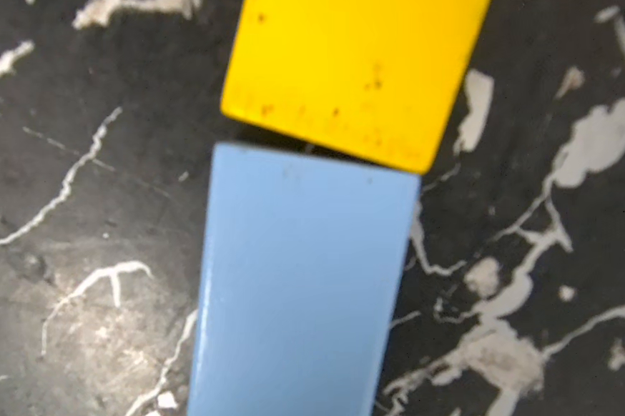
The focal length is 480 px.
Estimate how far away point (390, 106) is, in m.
0.062
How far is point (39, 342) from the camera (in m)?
0.091
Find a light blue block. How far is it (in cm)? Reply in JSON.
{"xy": [307, 220], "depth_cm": 6.6}
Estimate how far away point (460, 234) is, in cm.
7.9
